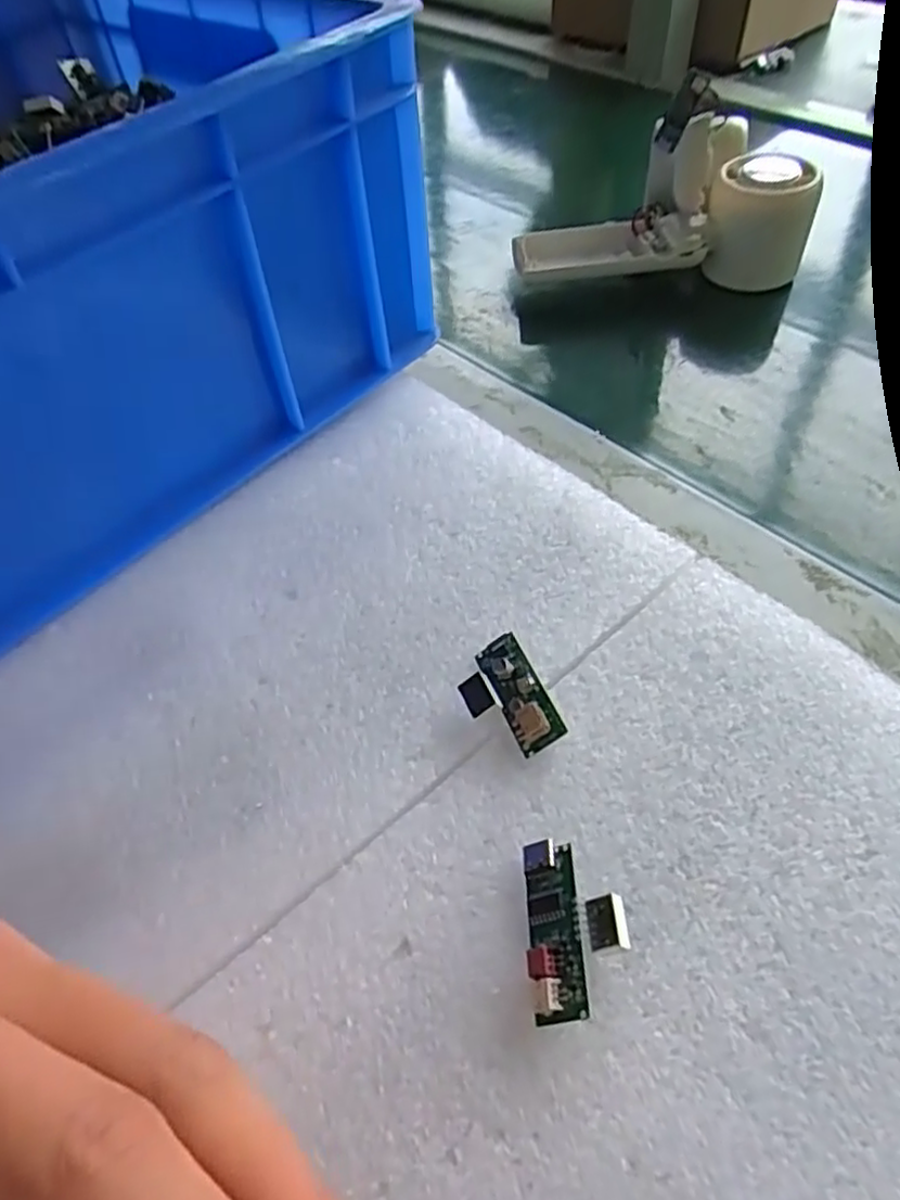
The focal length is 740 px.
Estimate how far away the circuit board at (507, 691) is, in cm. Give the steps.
Edges: (478, 653), (537, 753)
Physical size ~ 3.4 cm
Size in the image = sqrt((537 - 478)**2 + (753 - 653)**2) = 116 px
Depth = focal length * physical size / size in the image = 740 * 3.4 / 116 = 21.7 cm
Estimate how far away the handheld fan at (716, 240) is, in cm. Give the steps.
Edges: (513, 239), (808, 237)
Physical size ~ 16.4 cm
Size in the image = sqrt((808 - 513)**2 + (239 - 237)**2) = 295 px
Depth = focal length * physical size / size in the image = 740 * 16.4 / 295 = 41.1 cm
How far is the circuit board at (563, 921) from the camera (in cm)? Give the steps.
Edges: (568, 843), (575, 1022)
Physical size ~ 4.1 cm
Size in the image = sqrt((575 - 568)**2 + (1022 - 843)**2) = 179 px
Depth = focal length * physical size / size in the image = 740 * 4.1 / 179 = 16.9 cm
